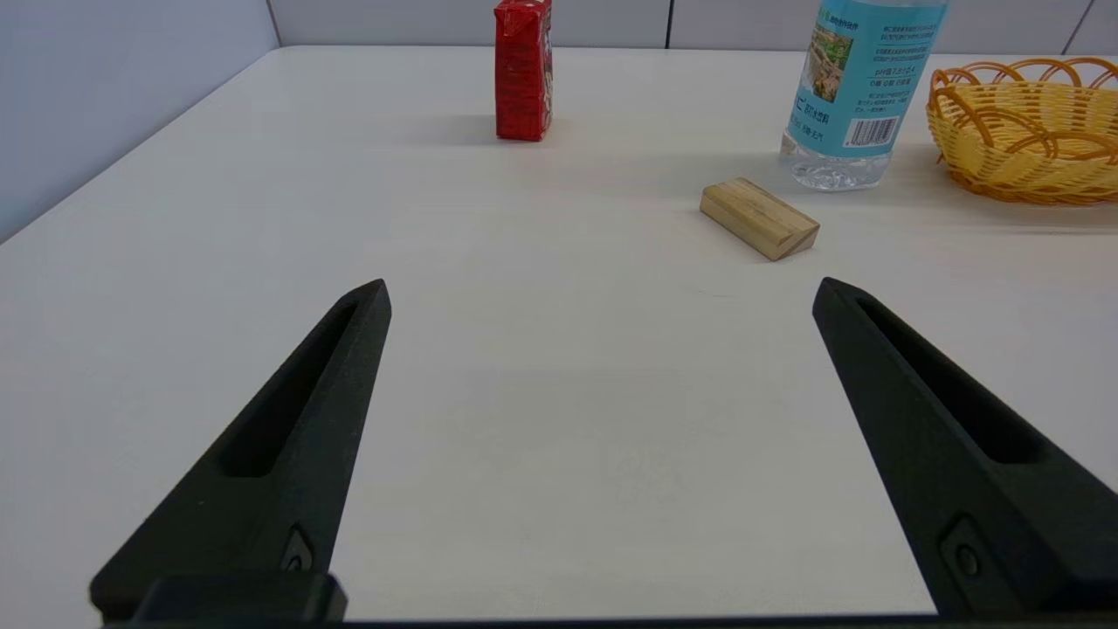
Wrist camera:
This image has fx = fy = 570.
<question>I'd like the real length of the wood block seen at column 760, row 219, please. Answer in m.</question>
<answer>0.07m</answer>
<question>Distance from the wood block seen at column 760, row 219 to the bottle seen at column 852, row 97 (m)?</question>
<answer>0.10m</answer>
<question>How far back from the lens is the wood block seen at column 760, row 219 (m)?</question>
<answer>0.30m</answer>
